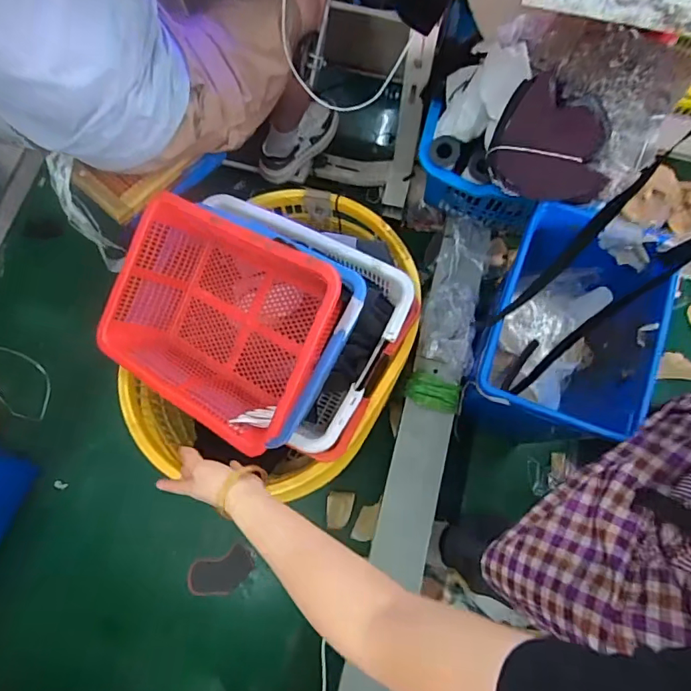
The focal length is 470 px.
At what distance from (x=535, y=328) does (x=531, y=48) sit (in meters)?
0.554

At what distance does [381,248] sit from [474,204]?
0.828ft

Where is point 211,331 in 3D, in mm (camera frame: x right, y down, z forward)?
(-244, -25, 859)

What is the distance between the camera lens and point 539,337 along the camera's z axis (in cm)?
104.7

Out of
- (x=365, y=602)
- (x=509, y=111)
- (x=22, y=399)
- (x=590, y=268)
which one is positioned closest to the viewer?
(x=365, y=602)

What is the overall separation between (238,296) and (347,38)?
0.913 meters

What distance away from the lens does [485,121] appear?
2.937ft

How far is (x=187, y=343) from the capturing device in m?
0.875

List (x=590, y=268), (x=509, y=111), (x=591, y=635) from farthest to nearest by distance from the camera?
(x=590, y=268)
(x=509, y=111)
(x=591, y=635)

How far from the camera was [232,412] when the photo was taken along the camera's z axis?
2.422 feet

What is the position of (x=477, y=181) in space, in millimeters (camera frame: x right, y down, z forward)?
(247, -307, 883)

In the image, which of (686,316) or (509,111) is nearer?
(509,111)

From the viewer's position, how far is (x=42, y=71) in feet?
1.935

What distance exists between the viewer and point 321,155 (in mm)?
1316

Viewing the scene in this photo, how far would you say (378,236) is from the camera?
944mm

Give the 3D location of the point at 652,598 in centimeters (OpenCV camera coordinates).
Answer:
(31.7, 26.0, 48.6)

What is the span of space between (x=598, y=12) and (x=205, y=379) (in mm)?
787

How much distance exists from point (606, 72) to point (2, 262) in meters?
1.466

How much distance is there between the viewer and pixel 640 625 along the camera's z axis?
0.480m

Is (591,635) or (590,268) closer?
(591,635)

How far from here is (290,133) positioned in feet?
3.865

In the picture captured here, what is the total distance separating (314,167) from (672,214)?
989 millimetres

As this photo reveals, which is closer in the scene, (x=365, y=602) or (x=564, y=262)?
(x=365, y=602)
